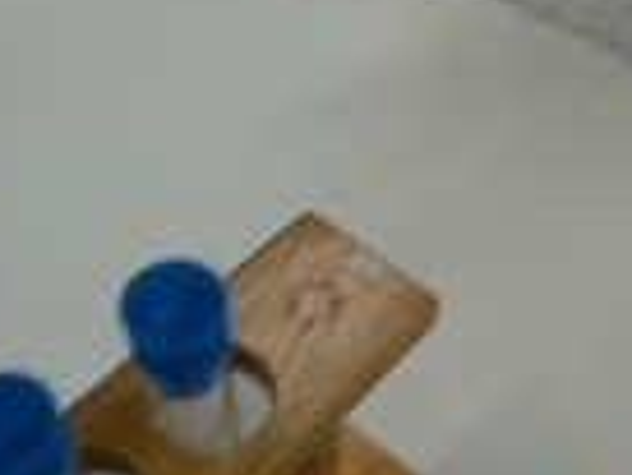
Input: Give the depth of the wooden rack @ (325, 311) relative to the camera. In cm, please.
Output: roughly 19.6 cm
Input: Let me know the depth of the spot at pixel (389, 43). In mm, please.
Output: roughly 383 mm
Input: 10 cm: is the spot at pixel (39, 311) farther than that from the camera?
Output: yes
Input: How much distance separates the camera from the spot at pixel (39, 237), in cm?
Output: roughly 31.6 cm
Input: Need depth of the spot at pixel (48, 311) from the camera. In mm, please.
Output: roughly 298 mm
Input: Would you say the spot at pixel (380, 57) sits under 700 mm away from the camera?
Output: yes
